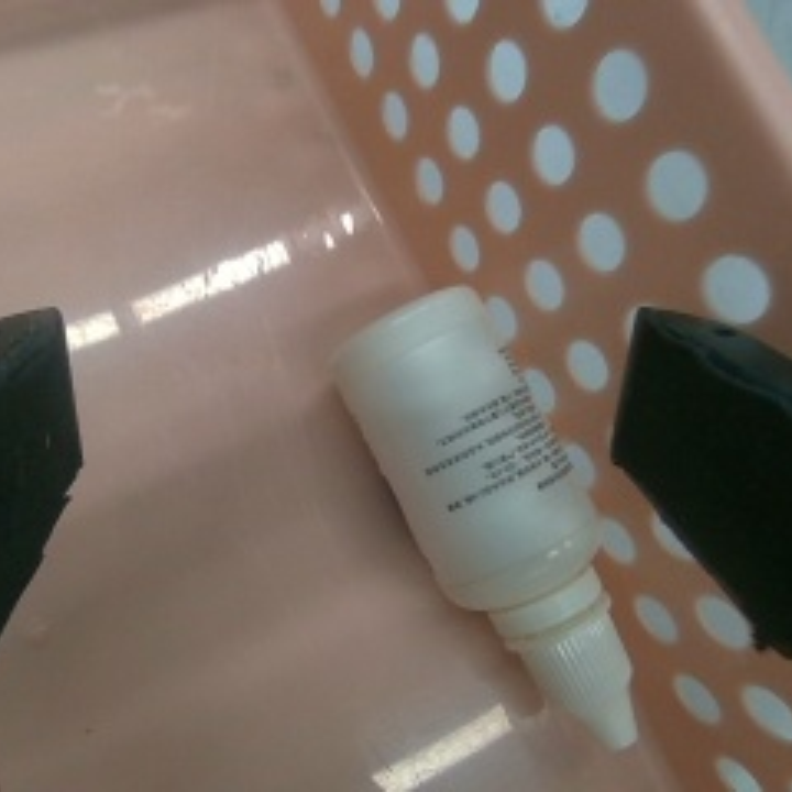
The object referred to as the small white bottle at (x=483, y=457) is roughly 0.083 m long.
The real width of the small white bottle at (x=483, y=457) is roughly 0.028 m.
